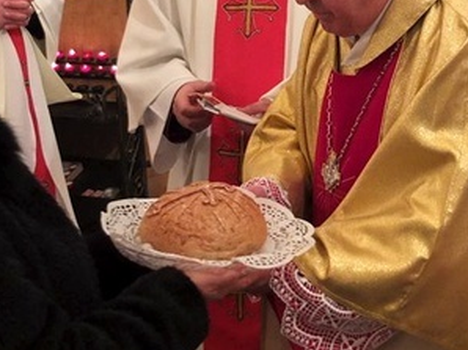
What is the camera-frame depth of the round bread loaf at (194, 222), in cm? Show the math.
Edges: (138, 228), (267, 227)
True size across the view ≈ 24.5 cm
Apparent size = sqrt((267 - 138)^2 + (228 - 227)^2) = 129 px
Focal length ≈ 1030 px
Distance = focal length * true size / apparent size = 1030 * 24.5 / 129 = 195.6 cm
